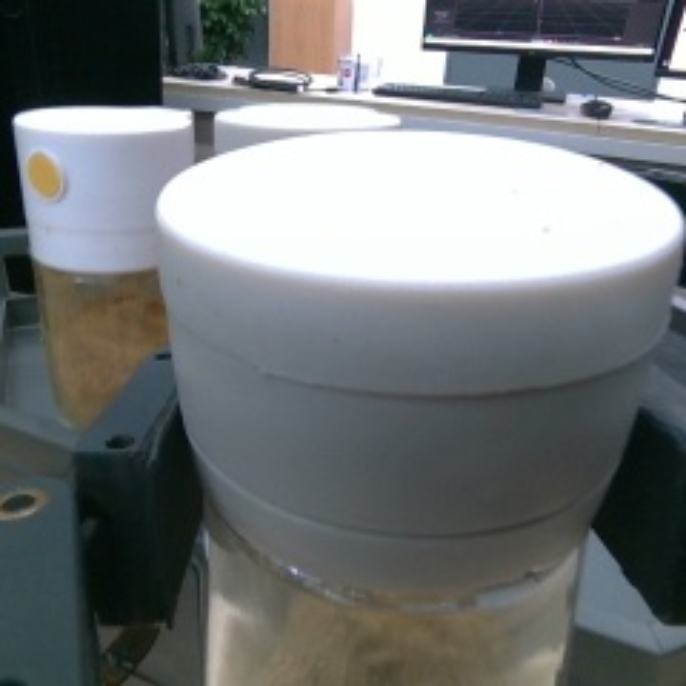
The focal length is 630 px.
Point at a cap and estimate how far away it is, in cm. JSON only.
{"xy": [427, 287], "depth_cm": 5.1}
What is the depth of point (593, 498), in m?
0.07
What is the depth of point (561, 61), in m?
1.70
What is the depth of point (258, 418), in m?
0.06
